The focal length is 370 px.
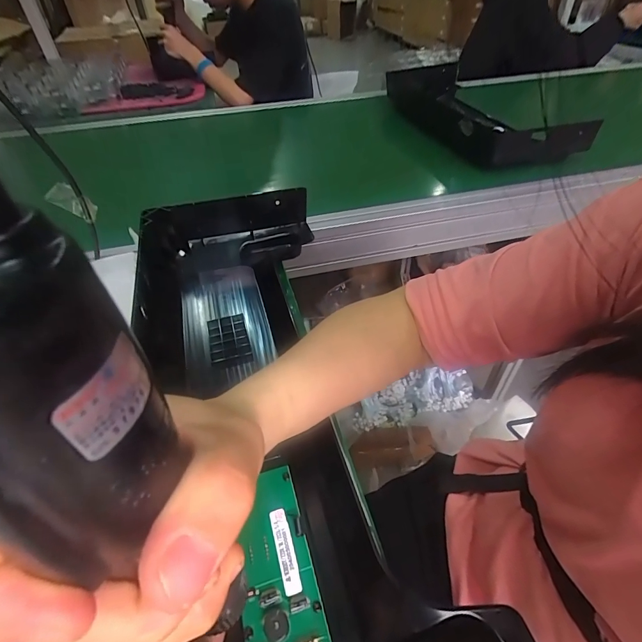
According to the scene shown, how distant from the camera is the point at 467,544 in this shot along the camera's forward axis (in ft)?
1.237

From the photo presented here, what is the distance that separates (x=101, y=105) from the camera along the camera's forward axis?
3.450 ft

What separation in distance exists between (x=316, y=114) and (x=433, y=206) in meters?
0.606

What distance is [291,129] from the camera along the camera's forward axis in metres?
1.012

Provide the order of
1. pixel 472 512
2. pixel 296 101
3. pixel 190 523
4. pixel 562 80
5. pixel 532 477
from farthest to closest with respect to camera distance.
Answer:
pixel 562 80, pixel 296 101, pixel 472 512, pixel 532 477, pixel 190 523

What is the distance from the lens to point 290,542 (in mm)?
243

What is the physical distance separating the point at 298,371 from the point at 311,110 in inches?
38.88

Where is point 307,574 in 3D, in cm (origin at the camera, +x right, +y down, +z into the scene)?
(-0.8, 15.7, 23.1)

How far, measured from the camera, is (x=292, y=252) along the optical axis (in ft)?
1.581

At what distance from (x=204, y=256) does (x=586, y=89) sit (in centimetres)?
148.7

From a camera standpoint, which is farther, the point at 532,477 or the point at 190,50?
the point at 190,50

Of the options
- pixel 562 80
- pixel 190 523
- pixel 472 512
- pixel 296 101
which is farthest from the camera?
pixel 562 80

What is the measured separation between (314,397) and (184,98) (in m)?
1.121

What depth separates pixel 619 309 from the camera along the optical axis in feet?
0.708

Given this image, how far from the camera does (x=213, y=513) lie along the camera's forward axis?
9.4 centimetres

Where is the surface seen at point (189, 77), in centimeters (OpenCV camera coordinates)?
(-42.2, -78.1, 119.9)

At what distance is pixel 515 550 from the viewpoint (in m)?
0.341

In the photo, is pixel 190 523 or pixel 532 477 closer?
pixel 190 523

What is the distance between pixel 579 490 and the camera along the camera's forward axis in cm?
24.7

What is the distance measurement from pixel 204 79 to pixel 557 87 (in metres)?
1.163

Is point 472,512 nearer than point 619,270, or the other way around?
point 619,270

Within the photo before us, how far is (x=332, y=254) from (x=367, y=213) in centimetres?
8.2

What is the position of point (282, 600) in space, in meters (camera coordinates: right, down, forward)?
(-0.022, 0.165, 0.221)
